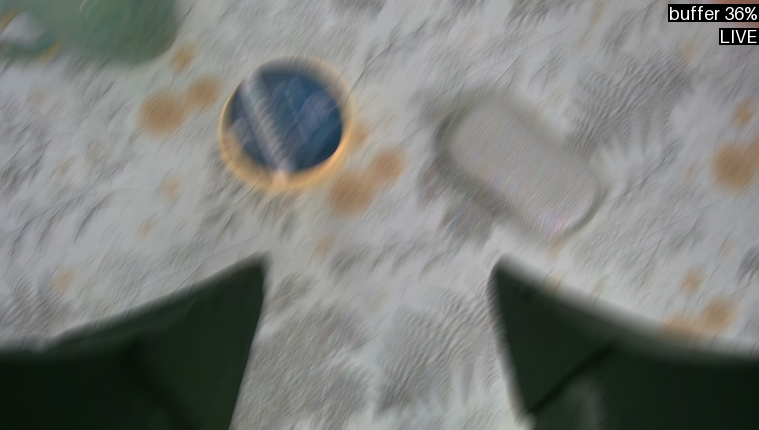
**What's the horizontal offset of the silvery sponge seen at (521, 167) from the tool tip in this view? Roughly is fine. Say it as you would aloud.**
Right: one hundred twenty-four millimetres.

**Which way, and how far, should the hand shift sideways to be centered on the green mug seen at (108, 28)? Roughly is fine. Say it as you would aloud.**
Left: two hundred millimetres.

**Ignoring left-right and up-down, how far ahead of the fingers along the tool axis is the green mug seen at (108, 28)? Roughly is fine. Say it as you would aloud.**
Two hundred eight millimetres.

